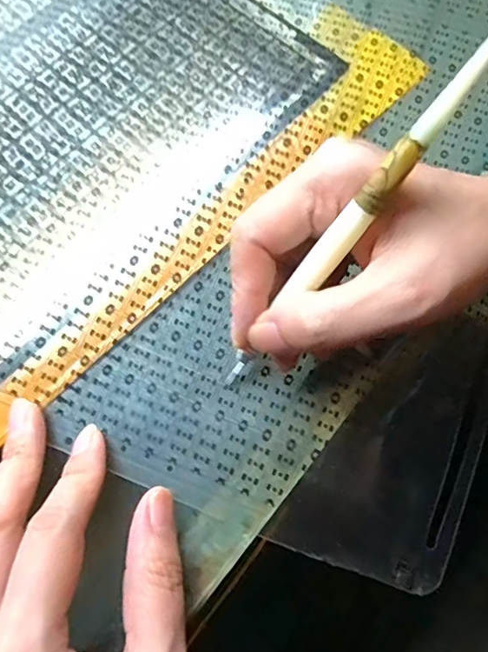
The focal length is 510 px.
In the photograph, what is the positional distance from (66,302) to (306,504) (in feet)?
0.423

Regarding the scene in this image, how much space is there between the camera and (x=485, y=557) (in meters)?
0.302

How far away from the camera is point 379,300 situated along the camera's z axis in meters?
0.159

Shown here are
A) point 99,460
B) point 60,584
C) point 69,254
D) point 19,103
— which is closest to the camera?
point 60,584

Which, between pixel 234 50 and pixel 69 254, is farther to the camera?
pixel 234 50

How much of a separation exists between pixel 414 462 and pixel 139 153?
18.4cm

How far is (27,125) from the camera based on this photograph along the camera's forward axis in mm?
246

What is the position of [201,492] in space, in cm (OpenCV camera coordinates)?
(-1.6, 6.4, 19.6)

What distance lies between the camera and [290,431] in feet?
0.659

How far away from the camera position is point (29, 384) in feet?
0.684

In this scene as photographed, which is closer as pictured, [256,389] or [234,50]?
[256,389]

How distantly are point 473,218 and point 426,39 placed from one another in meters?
0.143

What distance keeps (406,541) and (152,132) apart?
0.214m

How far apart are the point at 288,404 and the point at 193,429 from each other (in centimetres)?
4.0

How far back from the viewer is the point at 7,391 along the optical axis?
208 mm

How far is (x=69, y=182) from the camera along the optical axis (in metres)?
0.235

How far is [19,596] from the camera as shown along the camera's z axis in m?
0.149

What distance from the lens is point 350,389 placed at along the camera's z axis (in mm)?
206

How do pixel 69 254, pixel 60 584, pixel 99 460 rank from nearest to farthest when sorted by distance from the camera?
pixel 60 584, pixel 99 460, pixel 69 254

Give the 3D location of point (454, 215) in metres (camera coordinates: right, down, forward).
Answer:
(0.069, -0.036, 0.165)

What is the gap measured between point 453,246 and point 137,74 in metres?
0.182

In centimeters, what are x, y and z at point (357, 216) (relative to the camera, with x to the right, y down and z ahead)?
(3.6, -3.5, 16.2)

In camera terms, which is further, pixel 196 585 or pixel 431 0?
pixel 431 0
